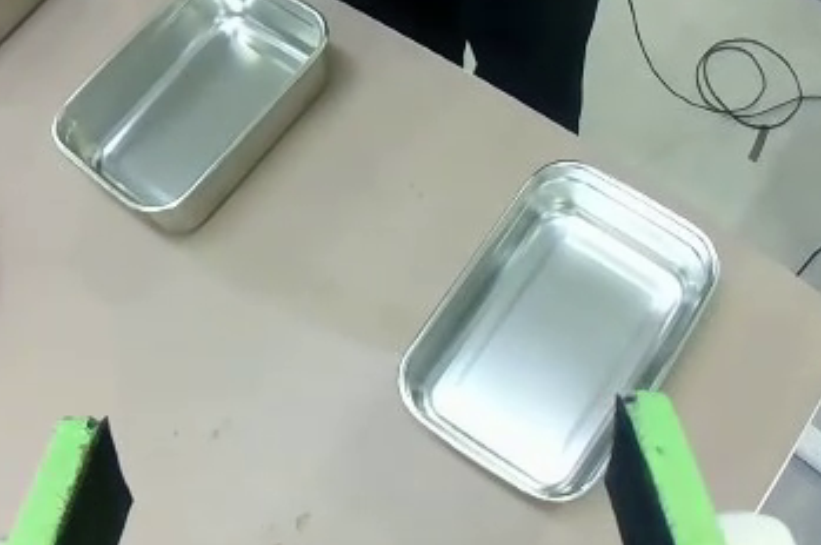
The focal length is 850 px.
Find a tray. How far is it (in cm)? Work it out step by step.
Position in the image: (570, 311)
Edges: (465, 268), (652, 387)
Span in pixels = sqrt((652 - 465)^2 + (387 - 268)^2) = 222 px
Real span: about 13.3 cm
Depth = focal length * real span / span in pixels = 850 * 13.3 / 222 = 50.9 cm
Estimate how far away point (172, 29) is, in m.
0.609
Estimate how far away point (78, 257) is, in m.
0.587
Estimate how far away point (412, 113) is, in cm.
59.2
